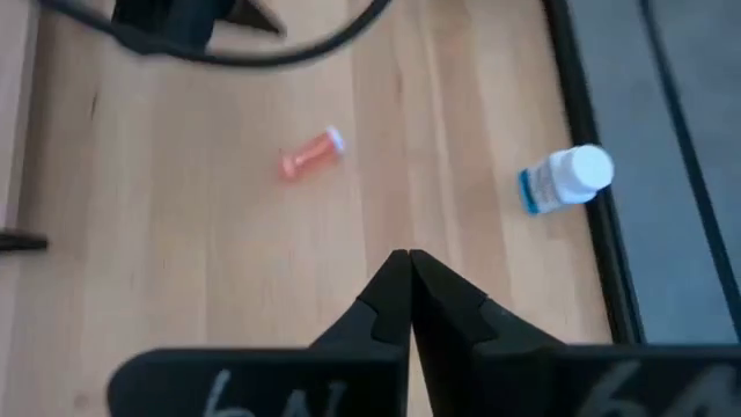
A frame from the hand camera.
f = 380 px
how far is the white bottle in front of gripper along the direction its pointing
Give it in centimetres. Answer in JSON.
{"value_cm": 21.8}

How far to the left or right of where the gripper is pointing is the white bottle? Give it in centimetres. Answer in JSON. Count left as positive.
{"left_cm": -15.9}

